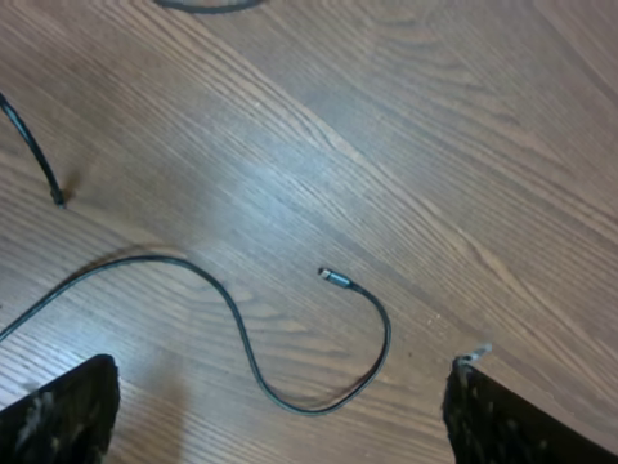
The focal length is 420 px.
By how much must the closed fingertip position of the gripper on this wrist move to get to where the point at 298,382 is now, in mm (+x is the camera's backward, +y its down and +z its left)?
(-303, 109, 5)

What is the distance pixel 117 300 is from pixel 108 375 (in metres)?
0.277

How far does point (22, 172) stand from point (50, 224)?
1.74 inches

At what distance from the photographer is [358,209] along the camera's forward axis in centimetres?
38.7

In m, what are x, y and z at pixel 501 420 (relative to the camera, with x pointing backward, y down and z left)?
(-0.074, 0.033, -0.033)

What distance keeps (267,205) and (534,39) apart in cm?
30.5

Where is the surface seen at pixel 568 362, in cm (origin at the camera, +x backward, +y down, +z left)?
(-49.2, 15.0, -29.8)

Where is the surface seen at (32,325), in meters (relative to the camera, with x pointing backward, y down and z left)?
(-0.323, 0.075, 0.222)

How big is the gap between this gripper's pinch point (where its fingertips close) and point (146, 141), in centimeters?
28.2

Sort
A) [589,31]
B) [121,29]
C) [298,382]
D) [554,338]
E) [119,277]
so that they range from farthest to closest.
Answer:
[554,338]
[589,31]
[298,382]
[119,277]
[121,29]

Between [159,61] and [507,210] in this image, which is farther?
[507,210]

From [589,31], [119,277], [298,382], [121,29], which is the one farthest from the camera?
[589,31]

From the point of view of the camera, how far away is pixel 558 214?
0.453 m

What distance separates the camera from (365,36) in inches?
14.29

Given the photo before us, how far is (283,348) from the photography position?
388mm

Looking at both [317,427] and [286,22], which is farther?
[317,427]

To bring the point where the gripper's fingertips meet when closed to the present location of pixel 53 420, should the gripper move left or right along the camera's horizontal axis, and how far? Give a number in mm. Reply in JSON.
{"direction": "left", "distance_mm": 37}

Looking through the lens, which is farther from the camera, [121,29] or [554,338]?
[554,338]

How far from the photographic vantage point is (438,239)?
41.6 cm

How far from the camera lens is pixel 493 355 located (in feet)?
1.509

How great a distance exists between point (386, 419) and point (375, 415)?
0.048 feet

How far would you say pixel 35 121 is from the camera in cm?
30.0

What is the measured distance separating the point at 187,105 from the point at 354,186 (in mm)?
160

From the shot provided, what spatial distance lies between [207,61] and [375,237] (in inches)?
8.33

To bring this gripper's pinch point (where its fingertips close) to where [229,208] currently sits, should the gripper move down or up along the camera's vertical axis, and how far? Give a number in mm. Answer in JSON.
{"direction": "up", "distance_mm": 54}

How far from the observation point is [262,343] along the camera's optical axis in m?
0.381

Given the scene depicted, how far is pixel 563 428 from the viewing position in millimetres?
67
